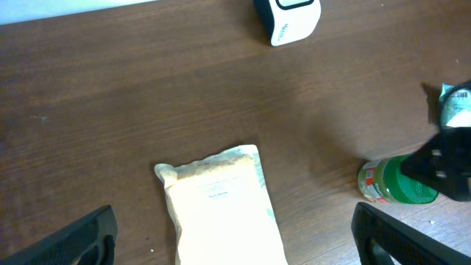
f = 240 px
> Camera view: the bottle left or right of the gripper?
right
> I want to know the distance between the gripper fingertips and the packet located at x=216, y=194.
about 23.7 centimetres
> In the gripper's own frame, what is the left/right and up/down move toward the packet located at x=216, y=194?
left: 2.6 centimetres and down: 14.6 centimetres
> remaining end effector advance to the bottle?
about 18.7 centimetres
